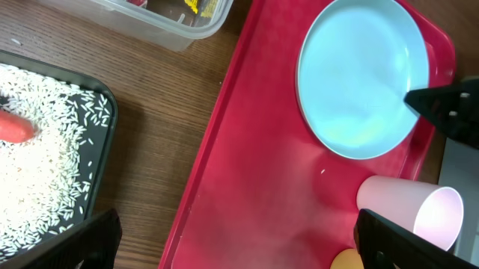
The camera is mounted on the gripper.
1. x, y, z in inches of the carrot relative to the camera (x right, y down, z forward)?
(-6.4, -0.1, 7.0)
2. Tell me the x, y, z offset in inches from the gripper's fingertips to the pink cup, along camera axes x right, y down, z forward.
(7.0, 1.4, 5.4)
